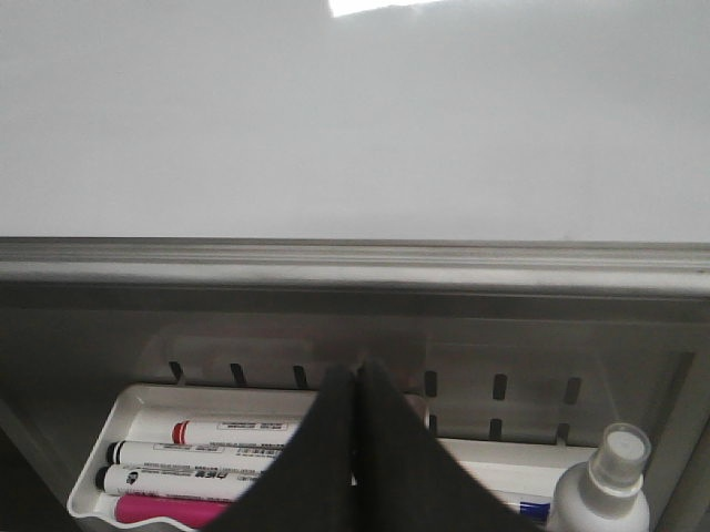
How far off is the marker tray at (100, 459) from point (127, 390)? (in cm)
4.3 cm

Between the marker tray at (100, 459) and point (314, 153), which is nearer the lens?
point (314, 153)

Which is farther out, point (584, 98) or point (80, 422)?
point (80, 422)

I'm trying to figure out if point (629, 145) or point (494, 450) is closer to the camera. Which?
point (629, 145)

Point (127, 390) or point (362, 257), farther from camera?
point (127, 390)

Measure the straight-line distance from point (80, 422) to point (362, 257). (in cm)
28.0 cm

